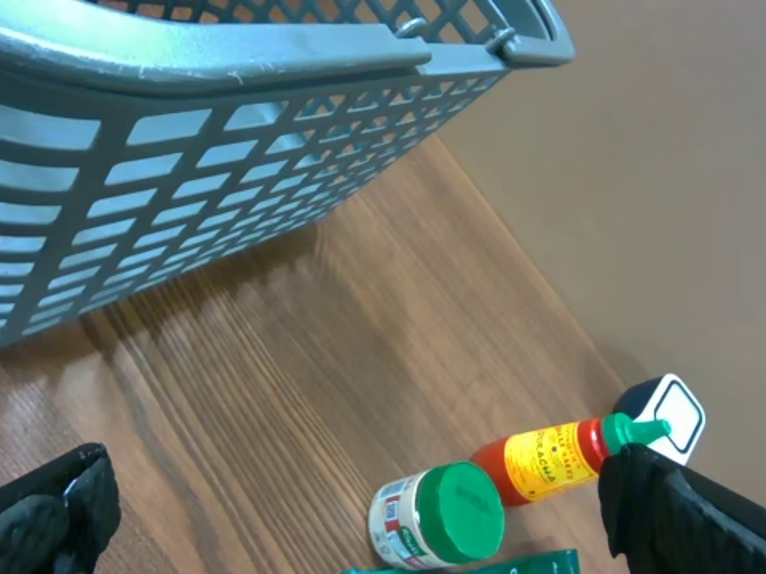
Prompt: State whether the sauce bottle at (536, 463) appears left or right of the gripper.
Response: To reach the sauce bottle at (536, 463), the hand has to go right.

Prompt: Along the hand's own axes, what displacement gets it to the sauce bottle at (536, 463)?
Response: Measured from the fingertips in the tool frame, the sauce bottle at (536, 463) lies 5.7 inches right, 10.1 inches down and 10.3 inches forward.

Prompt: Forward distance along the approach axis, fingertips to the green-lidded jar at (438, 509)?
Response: The approach-axis offset between the TCP and the green-lidded jar at (438, 509) is 6.9 inches.

